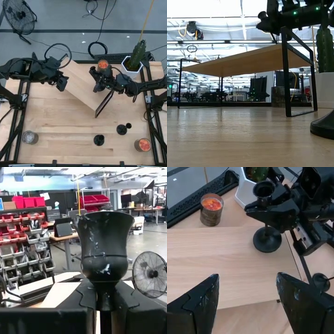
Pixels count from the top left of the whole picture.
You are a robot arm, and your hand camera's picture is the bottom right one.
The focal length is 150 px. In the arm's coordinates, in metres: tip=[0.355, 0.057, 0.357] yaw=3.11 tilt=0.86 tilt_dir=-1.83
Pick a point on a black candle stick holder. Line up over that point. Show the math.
Black candle stick holder: pixel (266, 236)
Where the gripper would land: (211, 311)
Gap right in the picture ≈ 0.119 m
Gap up in the picture ≈ 0.170 m
Picture right, in the arm's axes = (cos(yaw), sin(yaw)) = (cos(3.11), sin(3.11)) = (-1.000, 0.032)
Picture up, in the arm's axes = (-sin(yaw), cos(yaw)) = (-0.032, -1.000)
Move = gap right × picture right + gap up × picture up = 0.119 × (-1.000, 0.032) + 0.170 × (-0.032, -1.000) = (-0.124, -0.166) m
Goal = tip + move = (0.355, 0.057) + (-0.124, -0.166) = (0.231, -0.109) m
Distance to move = √((-0.124)² + (-0.166)²) = 0.207 m
Lined up already (within 0.02 m)? 0.207 ≥ 0.02, so no
